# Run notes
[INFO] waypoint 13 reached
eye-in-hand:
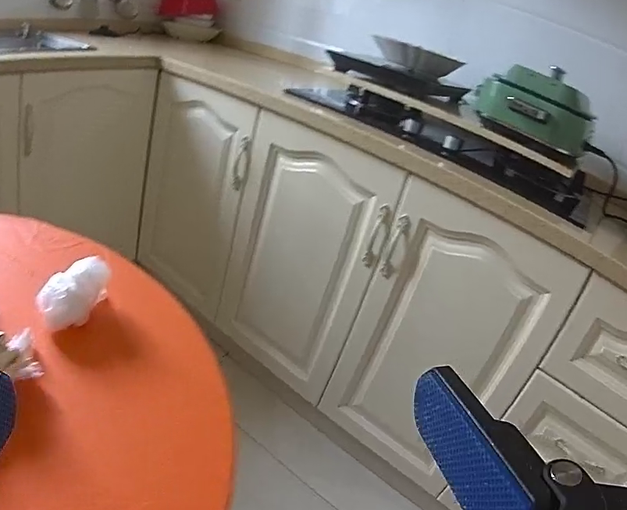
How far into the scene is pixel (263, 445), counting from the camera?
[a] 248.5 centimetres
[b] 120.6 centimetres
b
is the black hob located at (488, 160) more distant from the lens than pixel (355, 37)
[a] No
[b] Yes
a
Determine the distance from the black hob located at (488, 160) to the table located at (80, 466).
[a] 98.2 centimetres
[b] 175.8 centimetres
a
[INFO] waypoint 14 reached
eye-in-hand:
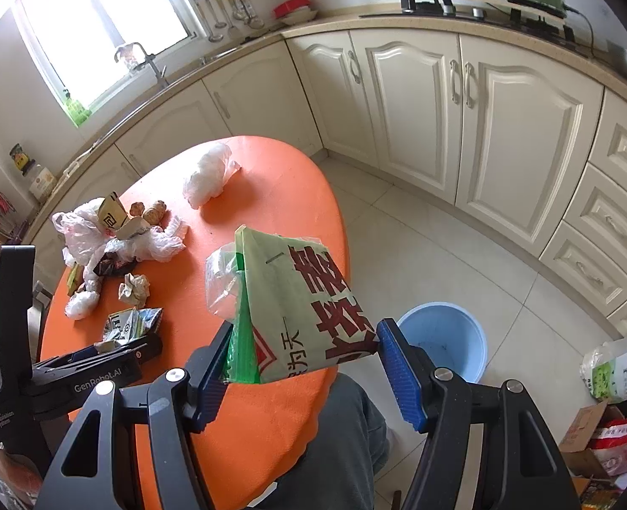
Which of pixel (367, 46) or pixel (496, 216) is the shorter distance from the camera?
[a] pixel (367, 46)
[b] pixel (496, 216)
a
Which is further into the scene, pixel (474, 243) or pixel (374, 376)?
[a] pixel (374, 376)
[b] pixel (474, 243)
b
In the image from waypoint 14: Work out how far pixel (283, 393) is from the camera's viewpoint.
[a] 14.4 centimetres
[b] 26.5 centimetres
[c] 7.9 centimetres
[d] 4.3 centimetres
a
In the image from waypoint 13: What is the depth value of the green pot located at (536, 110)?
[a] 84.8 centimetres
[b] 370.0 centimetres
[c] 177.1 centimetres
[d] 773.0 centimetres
a
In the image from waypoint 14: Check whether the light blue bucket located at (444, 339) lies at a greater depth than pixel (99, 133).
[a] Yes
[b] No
b
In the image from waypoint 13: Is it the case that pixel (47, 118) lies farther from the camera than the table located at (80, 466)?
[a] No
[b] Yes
b
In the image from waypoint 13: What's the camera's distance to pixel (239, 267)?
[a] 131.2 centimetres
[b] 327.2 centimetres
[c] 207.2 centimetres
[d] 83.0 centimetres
a
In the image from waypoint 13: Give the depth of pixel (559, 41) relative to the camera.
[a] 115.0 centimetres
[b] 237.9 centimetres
a
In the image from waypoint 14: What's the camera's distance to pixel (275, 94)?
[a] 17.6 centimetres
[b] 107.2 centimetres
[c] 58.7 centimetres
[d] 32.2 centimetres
b
